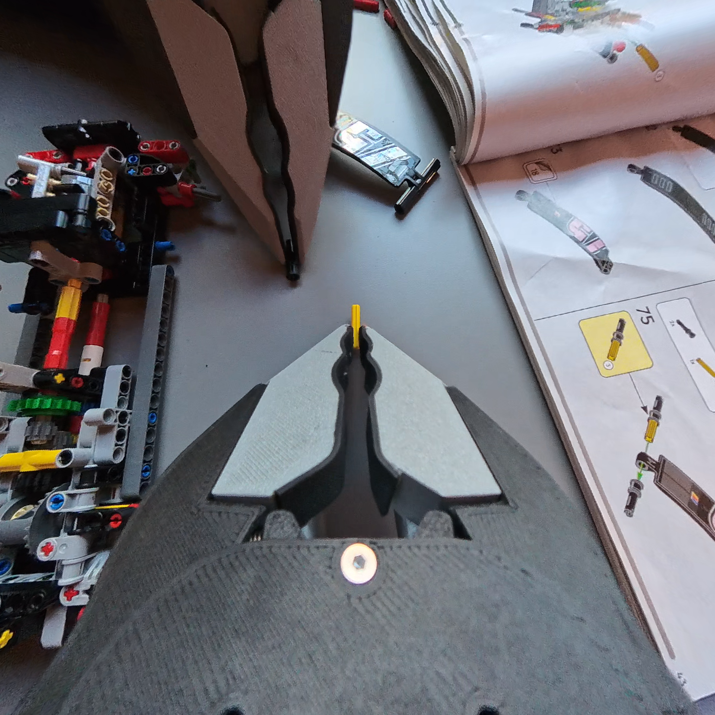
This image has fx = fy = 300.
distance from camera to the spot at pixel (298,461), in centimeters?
approximately 7.1 cm
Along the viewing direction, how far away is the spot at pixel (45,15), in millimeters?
approximately 238 mm
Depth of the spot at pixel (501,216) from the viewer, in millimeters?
approximately 169 mm
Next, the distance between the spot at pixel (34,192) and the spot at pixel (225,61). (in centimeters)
approximately 11.5 cm
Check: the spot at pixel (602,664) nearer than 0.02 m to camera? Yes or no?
no
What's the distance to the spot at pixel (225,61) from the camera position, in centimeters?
approximately 11.9 cm
